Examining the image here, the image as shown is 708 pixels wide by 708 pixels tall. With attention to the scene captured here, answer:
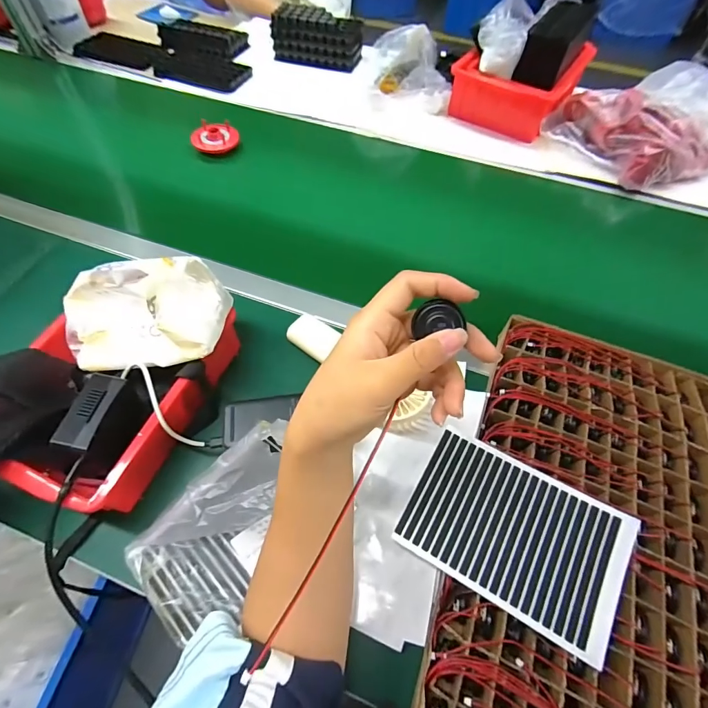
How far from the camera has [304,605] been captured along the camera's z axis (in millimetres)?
276

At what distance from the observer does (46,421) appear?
1.244 feet

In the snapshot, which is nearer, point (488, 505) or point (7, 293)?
point (488, 505)

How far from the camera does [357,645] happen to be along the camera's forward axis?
36.1cm

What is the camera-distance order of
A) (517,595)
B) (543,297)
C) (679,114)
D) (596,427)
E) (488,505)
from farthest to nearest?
(543,297) > (679,114) > (596,427) > (488,505) > (517,595)

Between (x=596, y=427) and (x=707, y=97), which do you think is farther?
(x=707, y=97)

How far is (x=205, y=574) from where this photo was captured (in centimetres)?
36.2

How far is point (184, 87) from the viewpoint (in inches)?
33.80

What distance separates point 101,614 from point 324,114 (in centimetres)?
106.3

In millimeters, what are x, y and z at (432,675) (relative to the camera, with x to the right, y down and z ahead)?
(62, 255, 311)

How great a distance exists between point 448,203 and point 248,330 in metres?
0.697

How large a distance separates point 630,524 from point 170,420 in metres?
0.435

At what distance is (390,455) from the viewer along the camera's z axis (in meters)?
0.429

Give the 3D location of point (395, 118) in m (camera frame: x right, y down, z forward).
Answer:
(0.082, -0.461, 0.768)

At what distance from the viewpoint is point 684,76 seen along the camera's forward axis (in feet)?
2.348

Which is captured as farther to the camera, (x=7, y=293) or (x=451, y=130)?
(x=451, y=130)

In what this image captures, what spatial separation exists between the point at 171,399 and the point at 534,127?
78.7 centimetres

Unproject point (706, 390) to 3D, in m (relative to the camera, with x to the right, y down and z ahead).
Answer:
(0.394, 0.040, 0.438)

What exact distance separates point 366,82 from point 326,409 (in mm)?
853

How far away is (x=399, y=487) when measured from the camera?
0.415 m

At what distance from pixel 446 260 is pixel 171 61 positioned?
819mm

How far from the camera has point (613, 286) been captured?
1.158 meters

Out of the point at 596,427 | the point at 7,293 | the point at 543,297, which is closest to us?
the point at 596,427
